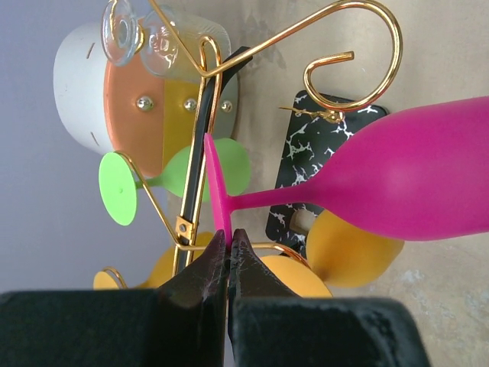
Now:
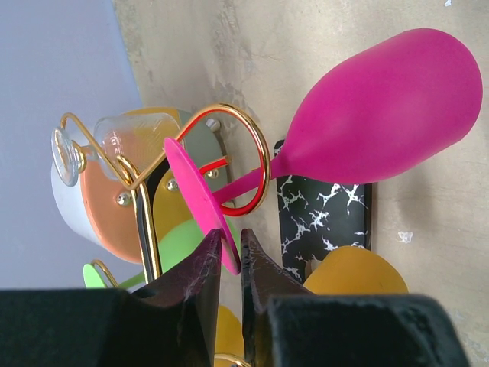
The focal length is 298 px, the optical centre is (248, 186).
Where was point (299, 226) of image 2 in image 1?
[299, 176]
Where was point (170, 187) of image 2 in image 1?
[187, 106]
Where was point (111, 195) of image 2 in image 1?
[131, 96]
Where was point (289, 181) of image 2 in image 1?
[302, 131]
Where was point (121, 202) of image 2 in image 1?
[141, 105]
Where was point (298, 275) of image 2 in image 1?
[283, 222]
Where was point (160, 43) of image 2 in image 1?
out of view
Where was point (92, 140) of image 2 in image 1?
[165, 20]
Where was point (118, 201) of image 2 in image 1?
[137, 104]
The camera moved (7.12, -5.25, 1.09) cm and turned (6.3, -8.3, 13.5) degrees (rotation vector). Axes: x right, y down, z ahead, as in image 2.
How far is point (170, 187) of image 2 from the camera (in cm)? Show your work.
Same point in image 1: (187, 106)
Lens distortion: small
Corrected for the turn = (187, 106) rotated by (-6.3, 8.3, -13.5) degrees = (219, 152)
Parallax in x = 219 - 170 = 49 px
Pixels from centre = 219 - 248 = -29 px
Depth = (focal length * move right - pixels from centre * move ahead) / parallax = (298 * 7.12 - (-29) * 1.09) / 49 = (2121.76 - (-31.61)) / 49 = 2153.37 / 49 = 43.9 cm
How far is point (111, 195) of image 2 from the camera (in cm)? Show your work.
Same point in image 1: (131, 96)
Lens distortion: small
Corrected for the turn = (131, 96) rotated by (-6.3, 8.3, -13.5) degrees = (167, 156)
Parallax in x = 167 - 111 = 56 px
Pixels from centre = 167 - 248 = -81 px
Depth = (focal length * move right - pixels from centre * move ahead) / parallax = (298 * 7.12 - (-81) * 1.09) / 56 = (2121.76 - (-88.29)) / 56 = 2210.05 / 56 = 39.5 cm
